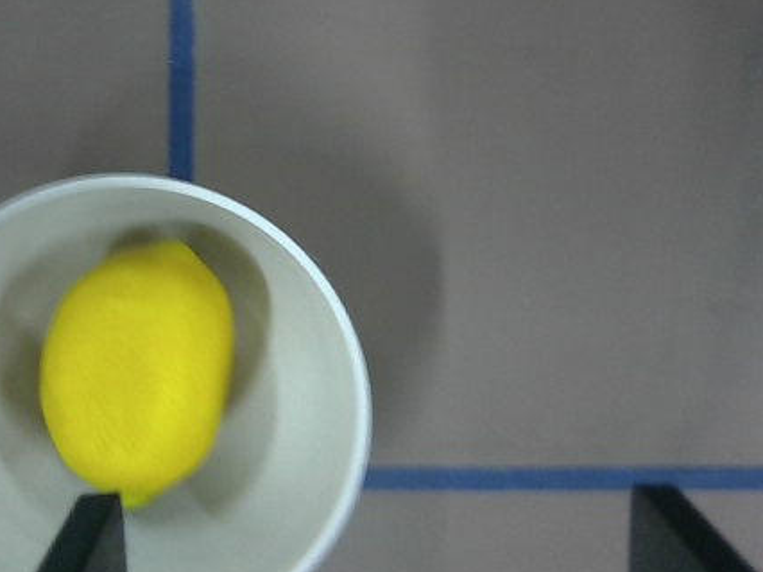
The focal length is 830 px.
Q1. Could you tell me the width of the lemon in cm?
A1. About 6.2 centimetres.

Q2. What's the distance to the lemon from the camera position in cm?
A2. About 26.8 centimetres.

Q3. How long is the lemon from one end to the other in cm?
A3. About 8.9 centimetres.

